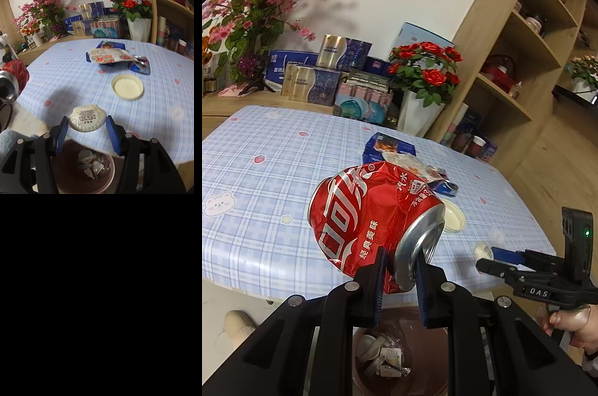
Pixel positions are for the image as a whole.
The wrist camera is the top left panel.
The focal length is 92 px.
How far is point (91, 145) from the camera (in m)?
0.185
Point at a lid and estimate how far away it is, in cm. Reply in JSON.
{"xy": [127, 86], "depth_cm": 24.2}
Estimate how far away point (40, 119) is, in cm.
26.3
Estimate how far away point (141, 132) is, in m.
0.162
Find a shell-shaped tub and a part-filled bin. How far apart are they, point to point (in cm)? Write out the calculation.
Shell-shaped tub: pixel (87, 118), depth: about 11.4 cm
Part-filled bin: pixel (82, 168), depth: about 41.8 cm
Difference in the image plane: about 40.6 cm
Depth difference = 41.8 - 11.4 = 30.4 cm
Straight-line distance = sqrt(difference in the image plane^2 + depth difference^2) = sqrt(40.6^2 + 30.4^2) = 50.7 cm
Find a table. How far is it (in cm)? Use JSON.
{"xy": [72, 71], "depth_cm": 34.1}
